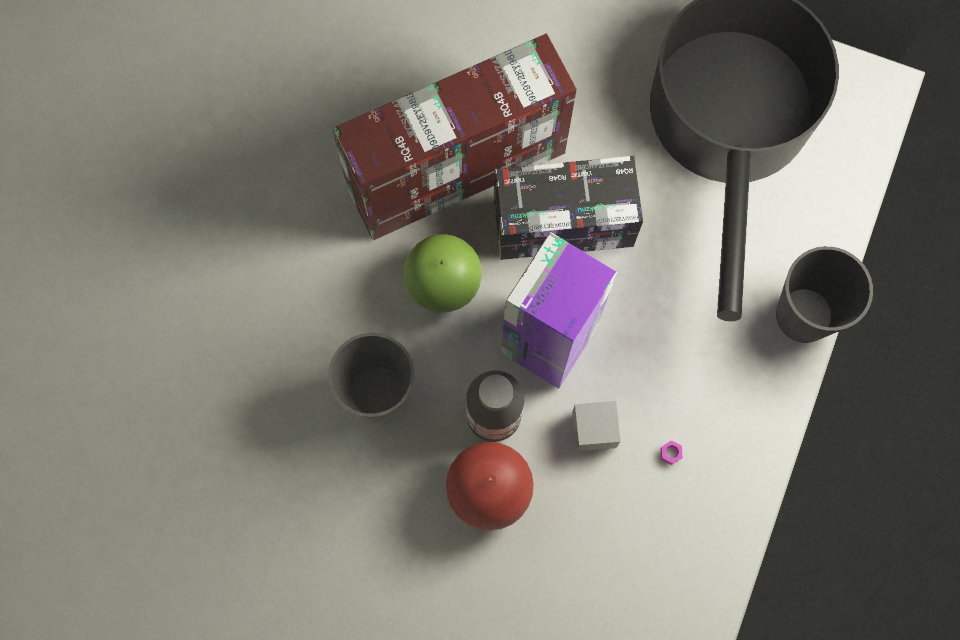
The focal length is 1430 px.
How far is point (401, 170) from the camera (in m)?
1.255
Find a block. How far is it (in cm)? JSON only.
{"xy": [596, 426], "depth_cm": 131.9}
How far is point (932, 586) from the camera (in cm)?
200.8
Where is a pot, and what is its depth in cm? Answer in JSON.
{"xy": [743, 100], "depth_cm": 143.6}
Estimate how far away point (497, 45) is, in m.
1.453
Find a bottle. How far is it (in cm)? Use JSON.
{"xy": [494, 405], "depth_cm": 124.7}
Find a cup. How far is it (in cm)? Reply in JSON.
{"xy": [823, 294], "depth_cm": 138.2}
